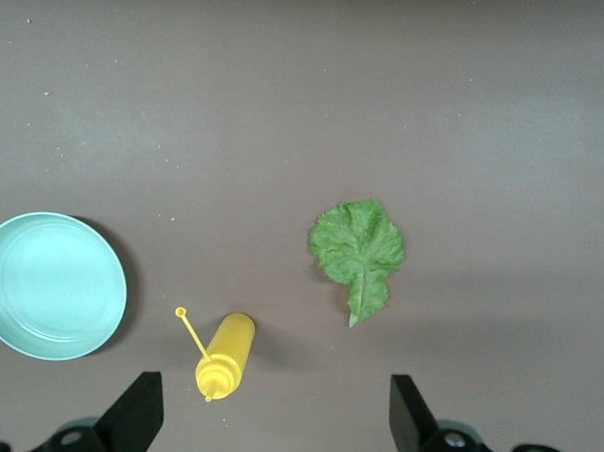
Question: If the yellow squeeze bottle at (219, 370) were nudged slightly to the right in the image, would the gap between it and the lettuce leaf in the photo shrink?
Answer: yes

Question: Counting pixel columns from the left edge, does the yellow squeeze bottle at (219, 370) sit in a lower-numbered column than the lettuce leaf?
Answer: yes

